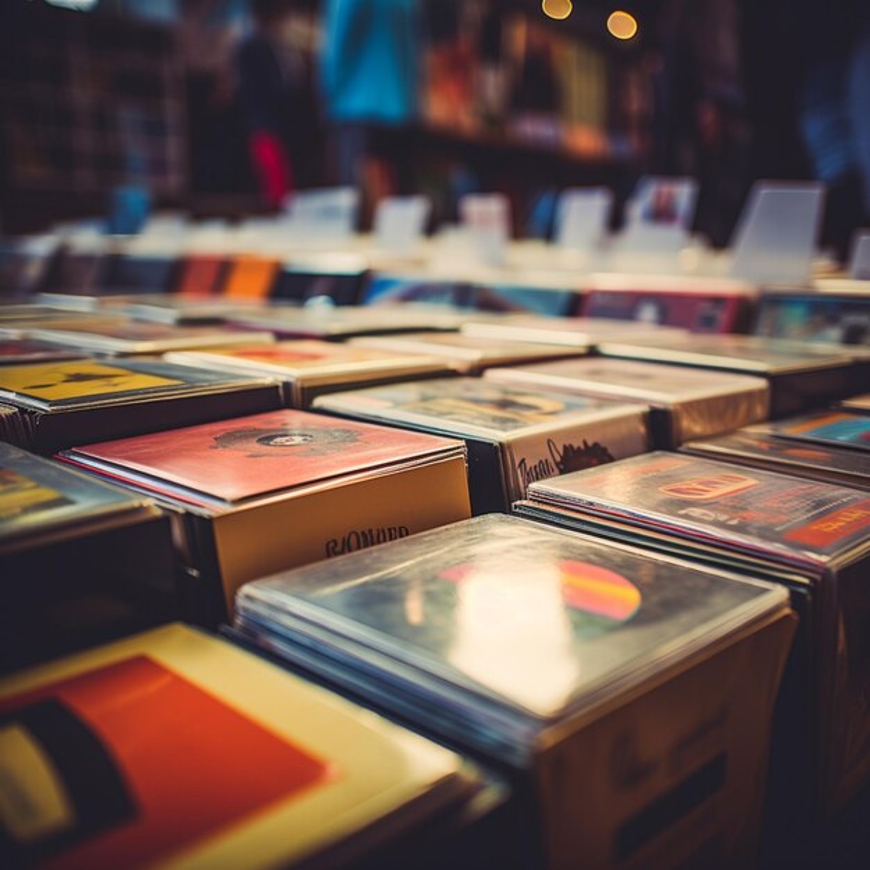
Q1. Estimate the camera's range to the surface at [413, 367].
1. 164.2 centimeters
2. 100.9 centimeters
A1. 1.

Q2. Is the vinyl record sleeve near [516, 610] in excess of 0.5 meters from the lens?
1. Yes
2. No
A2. 1.

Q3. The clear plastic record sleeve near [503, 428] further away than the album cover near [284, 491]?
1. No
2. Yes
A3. 2.

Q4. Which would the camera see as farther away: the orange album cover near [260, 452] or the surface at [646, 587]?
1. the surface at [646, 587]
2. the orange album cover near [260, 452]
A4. 2.

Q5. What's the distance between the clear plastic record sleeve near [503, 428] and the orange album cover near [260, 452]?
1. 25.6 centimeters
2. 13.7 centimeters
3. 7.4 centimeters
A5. 1.

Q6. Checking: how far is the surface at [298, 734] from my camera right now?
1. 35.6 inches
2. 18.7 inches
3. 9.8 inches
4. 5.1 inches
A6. 1.

